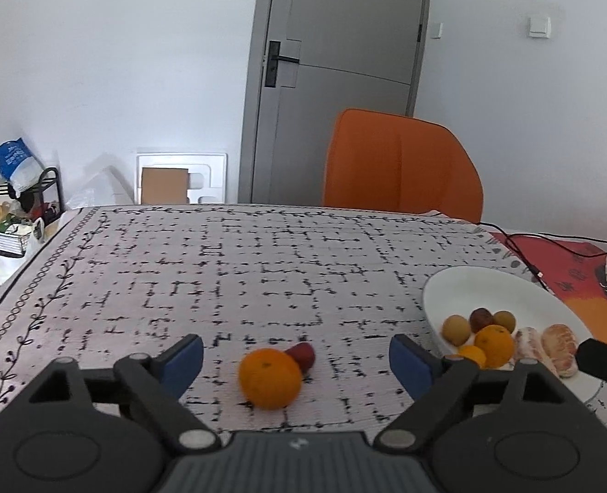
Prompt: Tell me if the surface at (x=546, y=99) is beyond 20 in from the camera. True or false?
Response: true

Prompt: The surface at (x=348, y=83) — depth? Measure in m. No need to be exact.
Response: 1.57 m or so.

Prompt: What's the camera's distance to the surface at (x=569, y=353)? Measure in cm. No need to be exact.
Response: Estimated at 24 cm.

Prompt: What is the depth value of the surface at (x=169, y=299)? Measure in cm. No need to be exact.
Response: Maybe 29 cm.

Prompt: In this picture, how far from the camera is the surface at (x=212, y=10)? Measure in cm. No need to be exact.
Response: It's 128 cm away.

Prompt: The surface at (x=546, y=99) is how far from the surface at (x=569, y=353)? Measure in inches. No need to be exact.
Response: I'd say 39 in.

